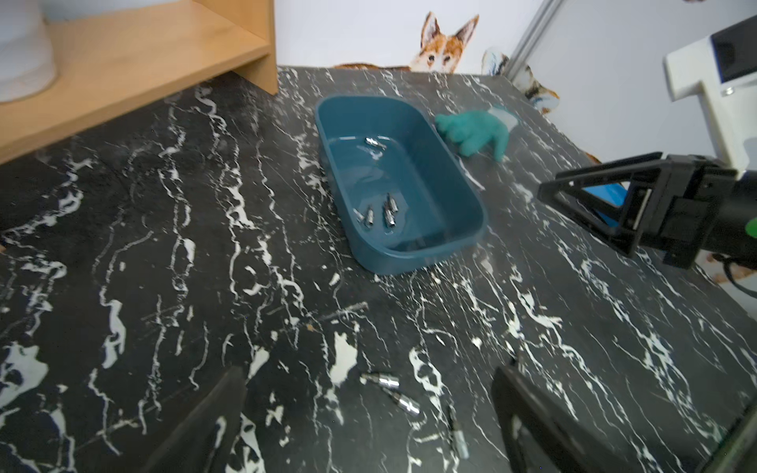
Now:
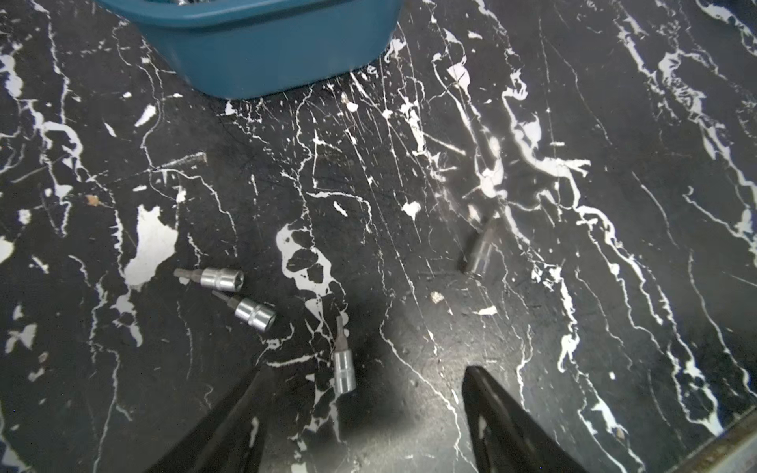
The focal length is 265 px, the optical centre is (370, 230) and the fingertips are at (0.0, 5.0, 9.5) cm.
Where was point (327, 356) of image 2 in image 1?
[447, 435]
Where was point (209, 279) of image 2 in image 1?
[384, 380]
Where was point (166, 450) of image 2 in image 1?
out of view
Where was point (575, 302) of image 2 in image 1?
[574, 406]
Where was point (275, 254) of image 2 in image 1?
[410, 367]
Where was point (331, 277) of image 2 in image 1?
[442, 383]
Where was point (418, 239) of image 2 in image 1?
[483, 361]
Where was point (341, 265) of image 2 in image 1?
[445, 375]
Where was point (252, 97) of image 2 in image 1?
[389, 274]
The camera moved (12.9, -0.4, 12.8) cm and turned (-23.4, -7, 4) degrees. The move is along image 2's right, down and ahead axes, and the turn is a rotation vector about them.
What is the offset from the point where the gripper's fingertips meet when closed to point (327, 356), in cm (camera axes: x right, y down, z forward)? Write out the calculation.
Same point in image 1: (447, 435)
Lens distortion: small
Corrected for the turn = (447, 435) rotated by (23.4, 7, -4) degrees = (475, 297)
Parallax in x = 475 - 327 = 148 px
Pixels from centre = 475 - 370 = 105 px
Depth = (focal length × move right - pixels from centre × move ahead) / parallax = (265 × 12.9 - 105 × 12.8) / 148 = (3418.5 - 1344) / 148 = 2074.5 / 148 = 14.0 cm
Right of the camera ≈ -2.3 cm
Down from the camera ≈ 6.3 cm
From the fingertips = (right, down, depth) - fingertips = (-2.3, 6.3, 14.0) - (0.0, 5.0, 9.5) = (-2.3, 1.3, 4.5) cm
Is that point where the fingertips would close? no
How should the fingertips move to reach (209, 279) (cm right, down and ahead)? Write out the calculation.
Same point in image 1: (384, 380)
Lens distortion: small
Corrected for the turn = (384, 380) rotated by (23.4, 7, -4) degrees = (419, 257)
Parallax in x = 419 - 209 = 210 px
Pixels from centre = 419 - 370 = 49 px
Depth = (focal length × move right - pixels from centre × move ahead) / parallax = (265 × 12.9 - 49 × 12.8) / 210 = (3418.5 - 627.2) / 210 = 2791.3 / 210 = 13.3 cm
Right of the camera ≈ -8.1 cm
Down from the camera ≈ 2.3 cm
From the fingertips = (right, down, depth) - fingertips = (-8.1, 2.3, 13.3) - (0.0, 5.0, 9.5) = (-8.1, -2.7, 3.8) cm
Is that point where the fingertips would close? no
